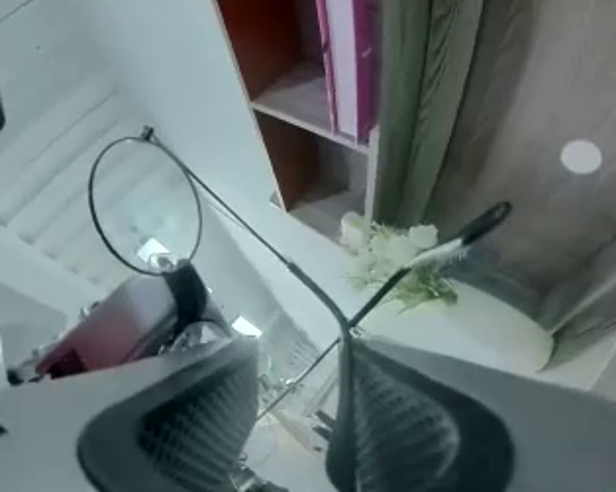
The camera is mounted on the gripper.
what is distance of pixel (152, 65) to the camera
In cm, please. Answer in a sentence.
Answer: The range from the camera to pixel (152, 65) is 88 cm.
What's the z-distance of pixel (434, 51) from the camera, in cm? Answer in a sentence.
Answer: The camera sees pixel (434, 51) at a depth of 28 cm.
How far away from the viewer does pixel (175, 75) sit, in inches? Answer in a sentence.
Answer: Relative to the camera, pixel (175, 75) sits at a depth of 33 in.
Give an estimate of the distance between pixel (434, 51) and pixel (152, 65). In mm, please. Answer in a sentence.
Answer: Measured point to point, pixel (434, 51) and pixel (152, 65) are 1044 mm apart.
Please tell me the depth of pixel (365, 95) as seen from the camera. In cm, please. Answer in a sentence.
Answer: The estimated depth of pixel (365, 95) from the camera is 25 cm.
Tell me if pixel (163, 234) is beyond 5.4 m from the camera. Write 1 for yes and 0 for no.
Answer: 0
